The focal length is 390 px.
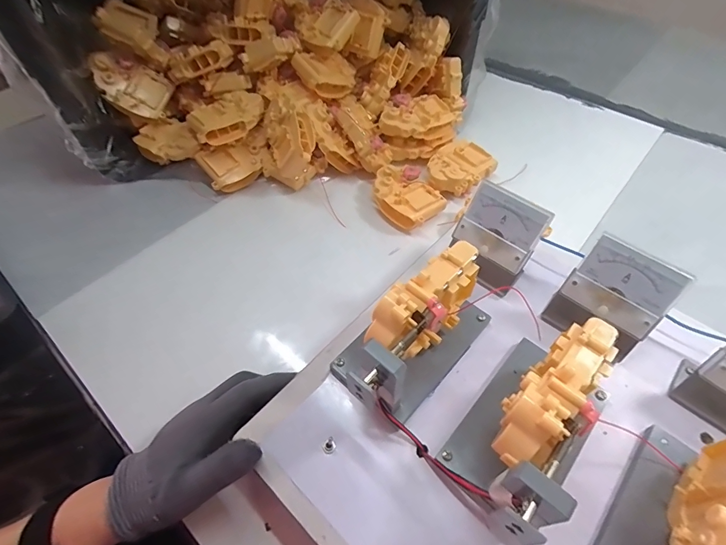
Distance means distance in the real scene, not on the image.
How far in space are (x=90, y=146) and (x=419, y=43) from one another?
17.91 inches

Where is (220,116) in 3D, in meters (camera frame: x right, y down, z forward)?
(-0.174, -0.191, 0.472)

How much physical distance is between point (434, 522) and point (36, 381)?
490 millimetres

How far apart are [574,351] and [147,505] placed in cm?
29.3

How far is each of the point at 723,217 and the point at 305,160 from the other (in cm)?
52.5

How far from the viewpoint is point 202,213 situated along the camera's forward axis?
19.30 inches

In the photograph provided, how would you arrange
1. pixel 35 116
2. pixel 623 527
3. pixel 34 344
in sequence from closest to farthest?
pixel 623 527
pixel 34 344
pixel 35 116

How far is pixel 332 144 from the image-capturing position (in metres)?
0.498

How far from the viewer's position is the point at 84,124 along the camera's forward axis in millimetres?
462

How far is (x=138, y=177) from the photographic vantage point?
53.2 cm

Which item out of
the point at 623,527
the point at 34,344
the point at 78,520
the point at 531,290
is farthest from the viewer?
the point at 34,344

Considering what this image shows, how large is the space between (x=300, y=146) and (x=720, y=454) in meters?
0.443

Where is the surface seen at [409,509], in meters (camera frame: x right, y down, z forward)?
(0.030, 0.151, 0.245)

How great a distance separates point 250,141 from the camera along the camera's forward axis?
50.6 centimetres

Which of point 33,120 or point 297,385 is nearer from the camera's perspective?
point 297,385

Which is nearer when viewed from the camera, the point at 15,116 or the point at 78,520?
the point at 78,520

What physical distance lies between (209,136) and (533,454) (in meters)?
0.469

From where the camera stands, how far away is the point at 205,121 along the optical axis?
0.486 metres

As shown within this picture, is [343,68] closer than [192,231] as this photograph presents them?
No

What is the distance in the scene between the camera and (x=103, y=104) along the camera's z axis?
49.6cm

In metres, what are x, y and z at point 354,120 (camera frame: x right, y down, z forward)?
(-0.011, -0.190, 0.481)

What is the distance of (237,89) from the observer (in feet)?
1.695

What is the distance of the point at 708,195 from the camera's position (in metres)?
0.506
